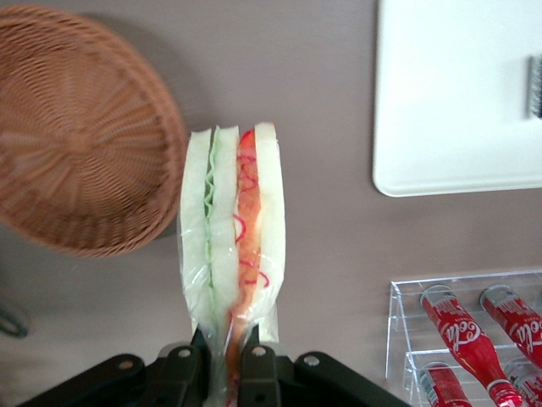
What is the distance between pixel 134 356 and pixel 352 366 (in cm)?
58.2

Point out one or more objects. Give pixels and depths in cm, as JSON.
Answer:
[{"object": "wrapped sandwich", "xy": [233, 254], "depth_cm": 14.8}]

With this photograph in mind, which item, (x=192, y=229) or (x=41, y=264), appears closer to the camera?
(x=192, y=229)

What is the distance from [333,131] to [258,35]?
14.6cm

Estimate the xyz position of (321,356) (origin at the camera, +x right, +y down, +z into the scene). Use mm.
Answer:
(17, 52, 114)

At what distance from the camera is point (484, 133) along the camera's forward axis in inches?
16.73

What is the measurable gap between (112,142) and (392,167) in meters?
0.370

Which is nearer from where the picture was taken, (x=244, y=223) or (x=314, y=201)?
(x=244, y=223)

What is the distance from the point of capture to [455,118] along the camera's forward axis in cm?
41.8

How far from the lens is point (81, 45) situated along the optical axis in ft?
1.176

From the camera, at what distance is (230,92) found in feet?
1.342

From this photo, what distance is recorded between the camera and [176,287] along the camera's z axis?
53.2 centimetres

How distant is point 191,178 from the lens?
16.9 centimetres

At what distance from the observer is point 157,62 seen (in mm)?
394

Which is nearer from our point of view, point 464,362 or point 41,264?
point 464,362

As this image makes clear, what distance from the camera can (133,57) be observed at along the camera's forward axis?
340 millimetres

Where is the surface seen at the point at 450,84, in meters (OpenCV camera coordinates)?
(0.217, -0.151, 0.401)

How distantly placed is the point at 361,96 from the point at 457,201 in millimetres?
209
